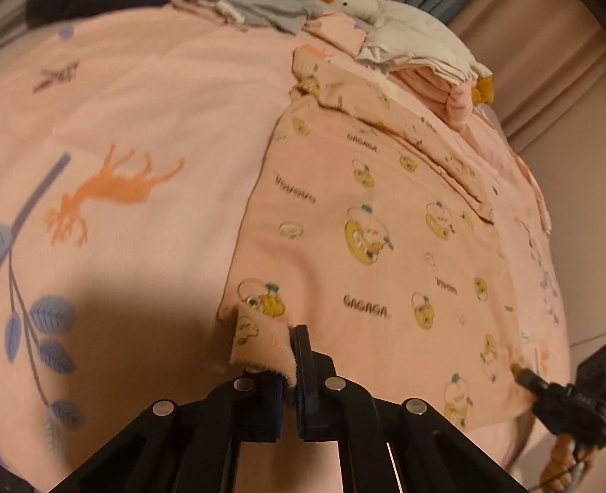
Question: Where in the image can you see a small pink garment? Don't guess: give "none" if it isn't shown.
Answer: (374, 237)

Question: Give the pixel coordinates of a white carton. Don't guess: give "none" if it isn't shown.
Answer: none

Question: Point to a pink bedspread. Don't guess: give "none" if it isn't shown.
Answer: (119, 101)

